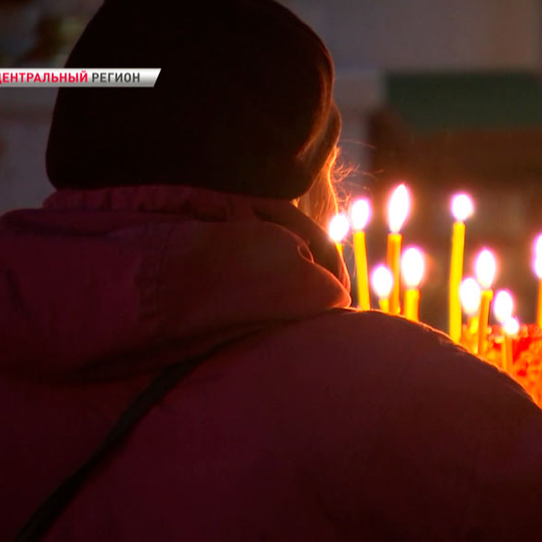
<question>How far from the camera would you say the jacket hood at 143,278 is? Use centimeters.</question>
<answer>Maybe 135.1 centimeters.</answer>
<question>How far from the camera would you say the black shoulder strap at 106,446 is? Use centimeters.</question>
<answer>Maybe 137.4 centimeters.</answer>
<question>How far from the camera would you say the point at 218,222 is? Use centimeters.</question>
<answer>Maybe 137.7 centimeters.</answer>
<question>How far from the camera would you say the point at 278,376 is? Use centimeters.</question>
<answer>Maybe 137.0 centimeters.</answer>
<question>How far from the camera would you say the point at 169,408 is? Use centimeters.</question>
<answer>Maybe 138.0 centimeters.</answer>
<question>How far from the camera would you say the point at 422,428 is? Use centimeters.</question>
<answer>Maybe 134.8 centimeters.</answer>
